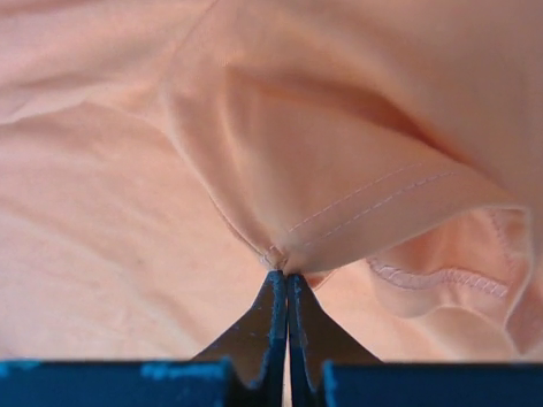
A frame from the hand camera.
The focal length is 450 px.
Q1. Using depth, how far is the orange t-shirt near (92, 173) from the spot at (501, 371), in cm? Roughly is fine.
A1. around 21 cm

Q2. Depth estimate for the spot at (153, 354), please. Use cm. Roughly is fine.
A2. around 29 cm

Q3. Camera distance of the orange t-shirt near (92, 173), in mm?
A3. around 219 mm

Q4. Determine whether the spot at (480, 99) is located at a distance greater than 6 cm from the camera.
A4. yes

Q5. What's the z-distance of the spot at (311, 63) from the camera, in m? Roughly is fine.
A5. around 0.16 m

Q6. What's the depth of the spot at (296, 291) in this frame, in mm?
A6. around 121 mm

